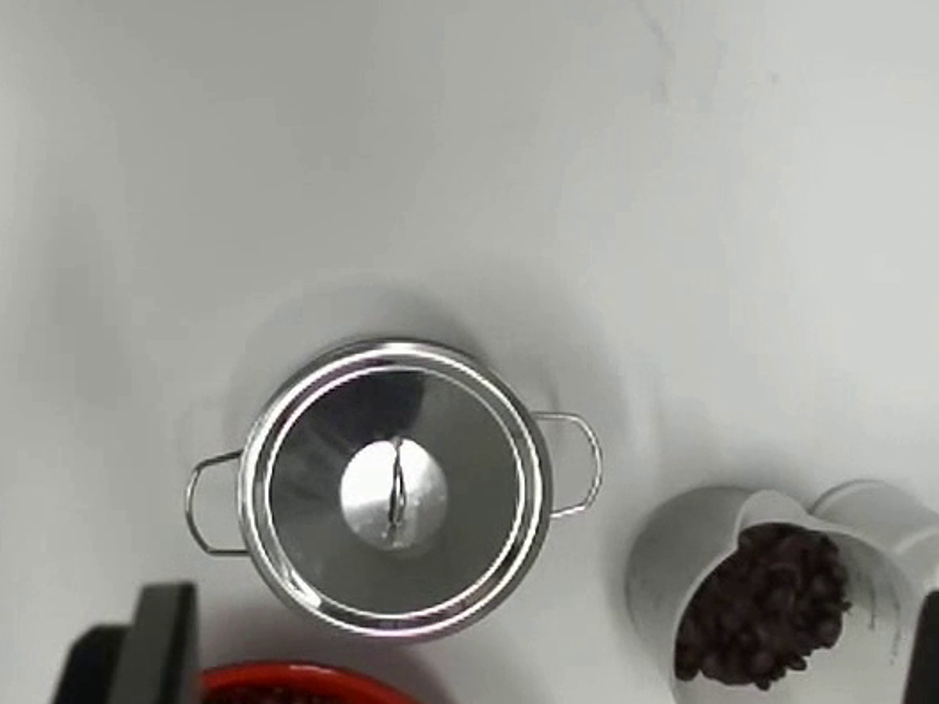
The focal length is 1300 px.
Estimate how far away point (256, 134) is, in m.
0.452
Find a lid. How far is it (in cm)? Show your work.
Position in the image: (321, 507)
Opposite edges: (242, 488), (546, 488)
Size in pixels = 546 - 242 = 304 px
Physical size ≈ 9.6 cm
Depth = focal length · physical size / size in pixels = 1300 · 9.6 / 304 = 41.1 cm
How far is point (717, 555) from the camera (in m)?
0.416
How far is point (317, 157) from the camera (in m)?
0.455
